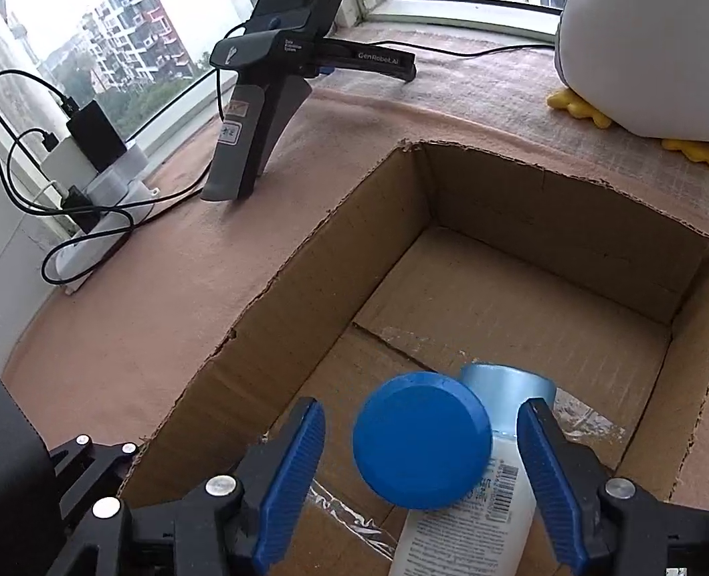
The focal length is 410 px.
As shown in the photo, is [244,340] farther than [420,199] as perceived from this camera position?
No

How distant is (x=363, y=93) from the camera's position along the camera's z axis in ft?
1.21

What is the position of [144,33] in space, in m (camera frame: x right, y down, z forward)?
(-0.262, -0.297, 0.377)

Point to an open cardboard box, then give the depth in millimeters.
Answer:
(695, 297), 135 millimeters

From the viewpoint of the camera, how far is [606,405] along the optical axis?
15.5 cm

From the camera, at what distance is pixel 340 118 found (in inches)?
13.69

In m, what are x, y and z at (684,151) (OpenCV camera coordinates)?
(0.235, -0.104, 0.217)

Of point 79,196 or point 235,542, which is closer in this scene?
point 235,542

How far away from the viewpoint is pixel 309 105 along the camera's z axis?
14.86 inches

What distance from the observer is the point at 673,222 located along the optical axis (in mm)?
128

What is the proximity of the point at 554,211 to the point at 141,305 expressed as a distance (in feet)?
0.98

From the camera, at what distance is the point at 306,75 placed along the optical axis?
319 millimetres

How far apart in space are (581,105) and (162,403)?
37.1 cm

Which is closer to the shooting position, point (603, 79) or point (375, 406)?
point (375, 406)

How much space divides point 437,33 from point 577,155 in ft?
0.87

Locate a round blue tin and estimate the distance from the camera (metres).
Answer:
(421,441), 0.120 metres

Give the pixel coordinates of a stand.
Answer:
(277,76)

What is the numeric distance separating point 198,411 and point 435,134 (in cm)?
25.0

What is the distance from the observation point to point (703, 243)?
121 millimetres

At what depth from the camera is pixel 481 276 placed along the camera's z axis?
0.21 meters

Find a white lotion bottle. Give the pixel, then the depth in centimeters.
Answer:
(451, 558), 12.2 centimeters
